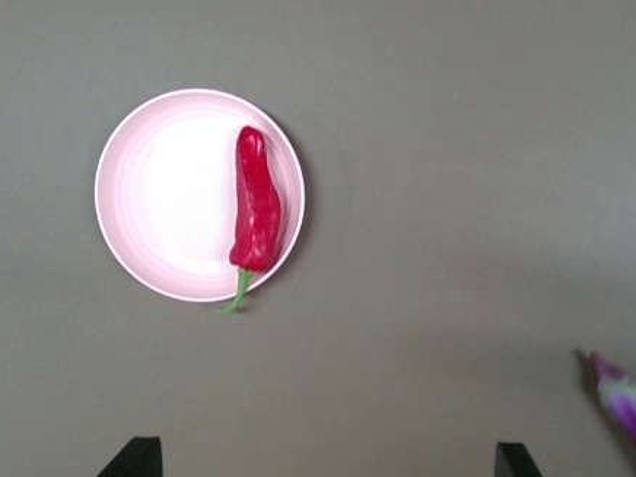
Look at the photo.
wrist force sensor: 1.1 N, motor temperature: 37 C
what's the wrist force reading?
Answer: 1.1 N
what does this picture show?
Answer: A red chili pepper on a pink plate on a plain gray surface, with a purple object partly visible at the right edge and two dark gripper tips at the bottom.
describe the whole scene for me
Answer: A round pink plate sits on a plain gray surface at the upper left, with a red chili lying along its right side and the green stem hanging over the rim. A purple and pale object, possibly an eggplant, is cut off at the lower right edge. Two dark gripper fingertips show at the bottom of the frame, spread apart.
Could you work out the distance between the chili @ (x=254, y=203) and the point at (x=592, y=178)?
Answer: 32.5 centimetres
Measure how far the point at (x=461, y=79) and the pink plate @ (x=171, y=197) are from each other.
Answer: 30.3 centimetres
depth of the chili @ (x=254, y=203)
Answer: 52.0 centimetres
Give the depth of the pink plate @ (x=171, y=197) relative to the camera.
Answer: 56.7 centimetres
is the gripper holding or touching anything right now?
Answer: No, nothing
